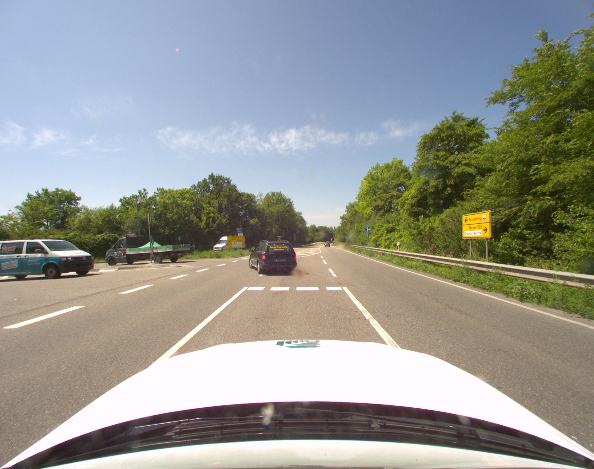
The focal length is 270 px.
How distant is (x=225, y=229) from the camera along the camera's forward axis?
4858 cm

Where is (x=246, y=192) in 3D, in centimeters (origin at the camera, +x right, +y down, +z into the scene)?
(-1188, -960, 6306)

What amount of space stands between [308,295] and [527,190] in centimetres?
969

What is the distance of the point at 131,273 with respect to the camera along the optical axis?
1376 cm

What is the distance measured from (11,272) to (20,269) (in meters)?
0.47

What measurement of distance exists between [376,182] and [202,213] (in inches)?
1170

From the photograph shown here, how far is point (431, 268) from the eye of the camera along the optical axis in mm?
11776

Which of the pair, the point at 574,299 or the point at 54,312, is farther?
the point at 54,312

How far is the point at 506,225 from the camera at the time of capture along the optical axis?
39.2 feet

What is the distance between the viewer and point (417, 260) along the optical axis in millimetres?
14013

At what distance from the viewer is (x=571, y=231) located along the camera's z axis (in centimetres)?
751

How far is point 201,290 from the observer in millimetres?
8151

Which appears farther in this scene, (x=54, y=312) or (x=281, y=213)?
(x=281, y=213)

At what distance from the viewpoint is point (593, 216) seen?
7.26 m

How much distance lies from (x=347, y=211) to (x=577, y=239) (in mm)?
60393

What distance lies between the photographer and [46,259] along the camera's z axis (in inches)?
490

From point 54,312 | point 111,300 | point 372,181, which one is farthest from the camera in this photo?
point 372,181

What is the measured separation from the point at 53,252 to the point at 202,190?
1733 inches

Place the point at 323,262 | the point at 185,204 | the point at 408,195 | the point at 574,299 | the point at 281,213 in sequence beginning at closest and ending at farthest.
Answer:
the point at 574,299 → the point at 323,262 → the point at 408,195 → the point at 185,204 → the point at 281,213

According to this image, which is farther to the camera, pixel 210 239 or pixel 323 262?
pixel 210 239

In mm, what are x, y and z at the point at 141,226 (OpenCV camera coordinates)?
(-21337, -1097, 36589)

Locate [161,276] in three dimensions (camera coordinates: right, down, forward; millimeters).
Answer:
(-5809, 1795, 11478)

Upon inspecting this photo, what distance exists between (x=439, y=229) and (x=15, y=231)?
42.1m
